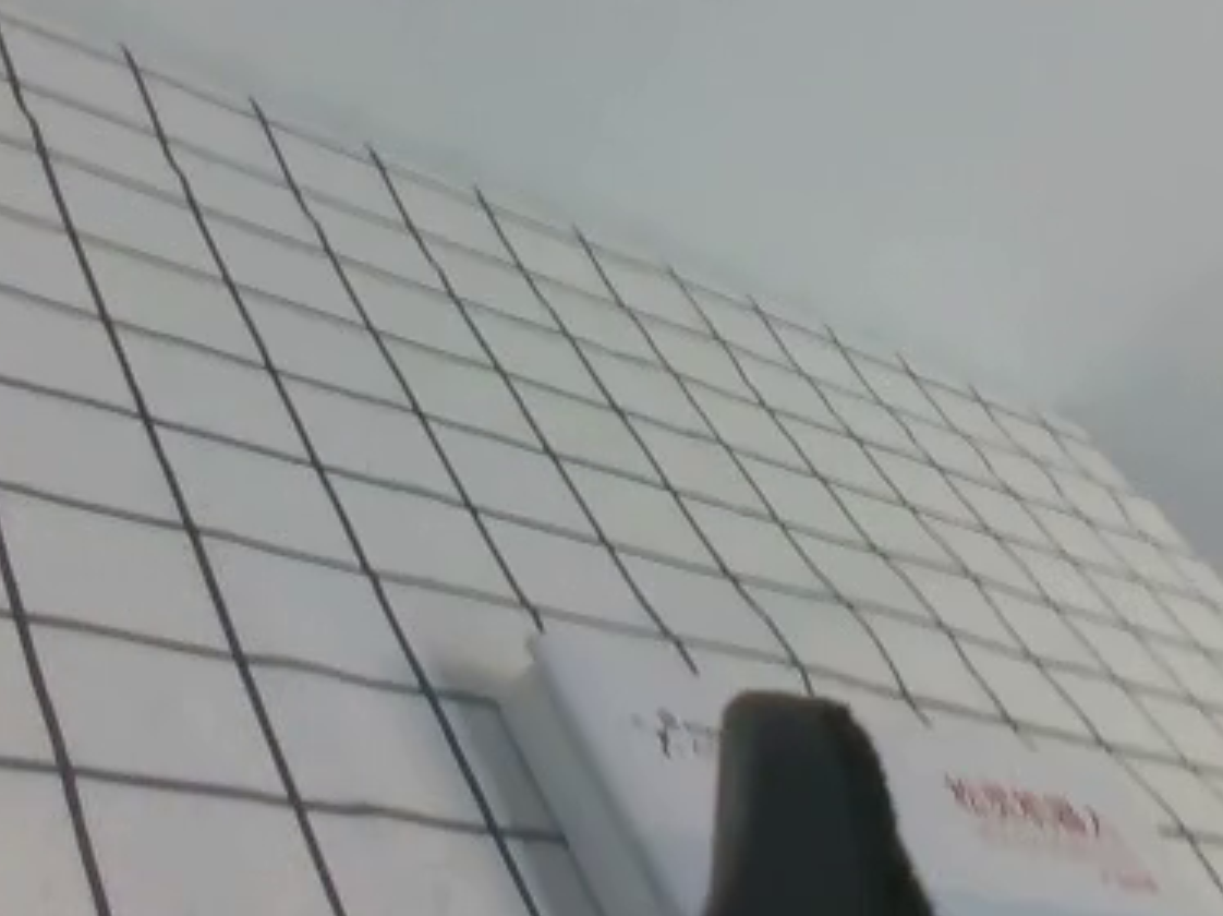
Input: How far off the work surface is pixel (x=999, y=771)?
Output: It's 0.017m up.
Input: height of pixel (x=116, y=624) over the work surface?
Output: It's 0.000m up.
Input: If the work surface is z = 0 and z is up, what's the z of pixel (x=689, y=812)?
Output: Its height is 0.018m.
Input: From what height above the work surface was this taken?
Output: It's 0.208m up.
